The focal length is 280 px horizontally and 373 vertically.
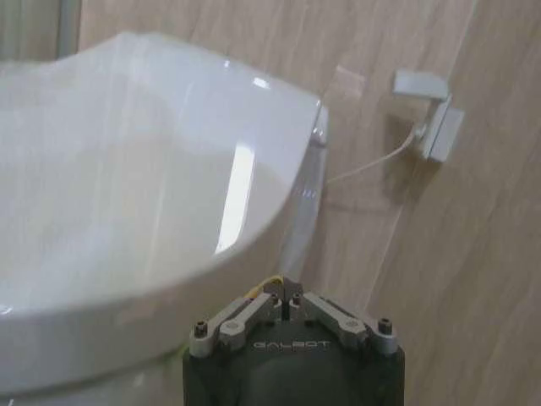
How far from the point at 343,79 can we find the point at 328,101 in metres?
0.06

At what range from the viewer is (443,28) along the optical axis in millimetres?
645

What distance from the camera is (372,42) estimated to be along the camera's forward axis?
0.68m

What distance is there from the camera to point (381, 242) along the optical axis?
2.393 ft

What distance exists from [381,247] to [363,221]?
71 mm

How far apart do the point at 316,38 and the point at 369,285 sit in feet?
1.67

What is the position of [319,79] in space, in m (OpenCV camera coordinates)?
(0.120, -0.251, 0.711)

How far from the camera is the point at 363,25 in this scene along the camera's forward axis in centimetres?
67.7

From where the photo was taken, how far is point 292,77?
28.61 inches

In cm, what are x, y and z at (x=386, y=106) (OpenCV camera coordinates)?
(28.4, -19.4, 68.8)

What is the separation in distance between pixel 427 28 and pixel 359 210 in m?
0.36

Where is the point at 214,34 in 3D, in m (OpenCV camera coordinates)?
(-0.162, -0.354, 0.738)

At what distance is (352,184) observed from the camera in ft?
2.38

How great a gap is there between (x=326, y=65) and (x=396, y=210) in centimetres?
33.5

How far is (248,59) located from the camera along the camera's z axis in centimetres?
73.8

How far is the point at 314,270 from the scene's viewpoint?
76.0cm

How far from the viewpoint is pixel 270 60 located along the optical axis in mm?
726

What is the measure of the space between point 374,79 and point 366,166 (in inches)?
6.47
